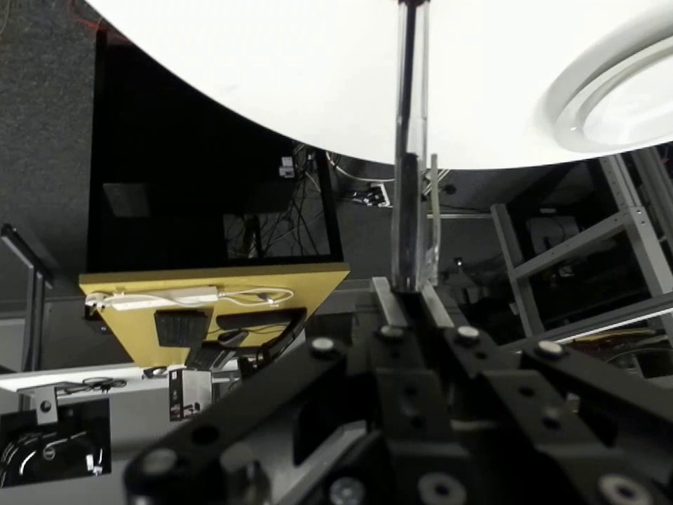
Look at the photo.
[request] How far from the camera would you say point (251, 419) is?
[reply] about 9.5 cm
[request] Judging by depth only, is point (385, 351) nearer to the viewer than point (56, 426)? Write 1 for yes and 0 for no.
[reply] 1
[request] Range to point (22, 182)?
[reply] about 193.0 cm
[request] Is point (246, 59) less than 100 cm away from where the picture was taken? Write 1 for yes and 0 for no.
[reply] 1
